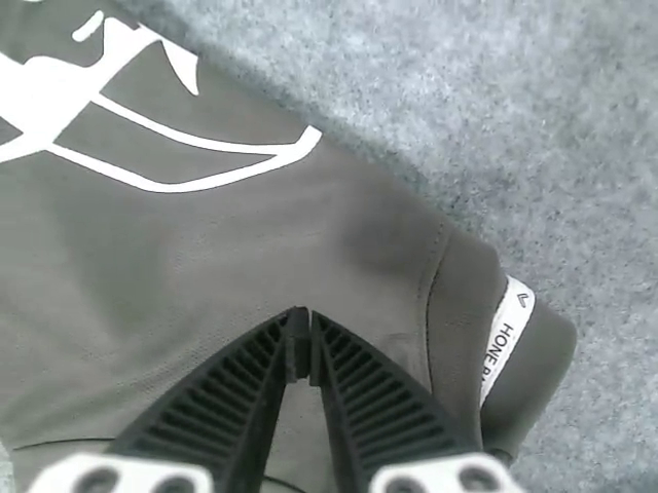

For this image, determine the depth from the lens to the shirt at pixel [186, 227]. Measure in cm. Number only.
14.3
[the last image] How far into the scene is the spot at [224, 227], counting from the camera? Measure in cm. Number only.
14.4
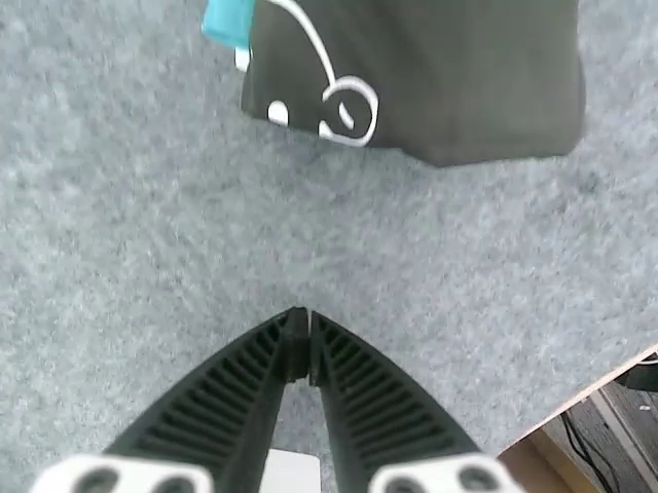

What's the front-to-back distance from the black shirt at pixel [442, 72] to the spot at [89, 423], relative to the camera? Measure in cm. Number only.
7.2
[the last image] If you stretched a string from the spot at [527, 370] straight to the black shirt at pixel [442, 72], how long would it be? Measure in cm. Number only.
17.6
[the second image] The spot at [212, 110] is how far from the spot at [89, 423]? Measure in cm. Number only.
18.7
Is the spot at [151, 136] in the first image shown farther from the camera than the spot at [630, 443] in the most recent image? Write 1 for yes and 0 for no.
0
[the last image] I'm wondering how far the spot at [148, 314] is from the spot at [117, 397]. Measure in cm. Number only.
5.0
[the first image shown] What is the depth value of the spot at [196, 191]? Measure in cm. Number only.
14.0
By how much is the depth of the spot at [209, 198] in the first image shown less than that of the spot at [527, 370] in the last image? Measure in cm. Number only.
12.7
